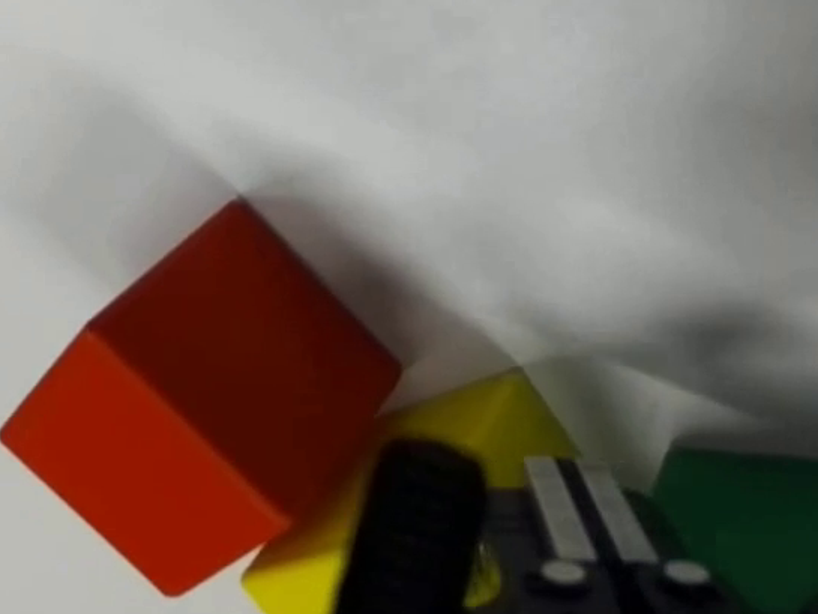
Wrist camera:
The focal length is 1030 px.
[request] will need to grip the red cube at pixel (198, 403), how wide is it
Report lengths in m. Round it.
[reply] 0.07 meters
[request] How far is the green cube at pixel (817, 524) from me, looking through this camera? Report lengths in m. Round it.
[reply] 0.17 meters
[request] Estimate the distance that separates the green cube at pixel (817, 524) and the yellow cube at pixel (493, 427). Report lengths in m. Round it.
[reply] 0.06 meters
